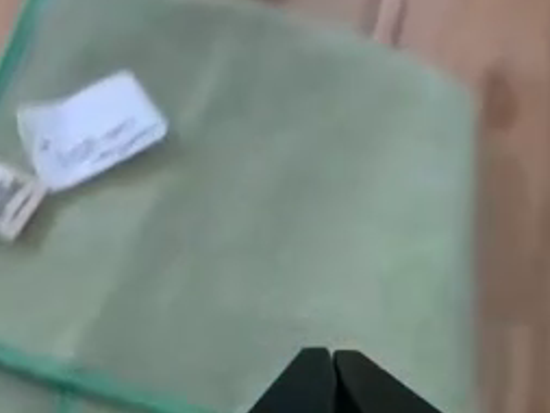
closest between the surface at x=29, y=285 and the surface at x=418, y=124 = surface at x=29, y=285
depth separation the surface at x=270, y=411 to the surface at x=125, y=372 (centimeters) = 16
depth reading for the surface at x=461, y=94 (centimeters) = 33
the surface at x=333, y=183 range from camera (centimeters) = 29
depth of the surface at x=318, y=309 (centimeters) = 26
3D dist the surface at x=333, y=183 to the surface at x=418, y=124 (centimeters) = 5
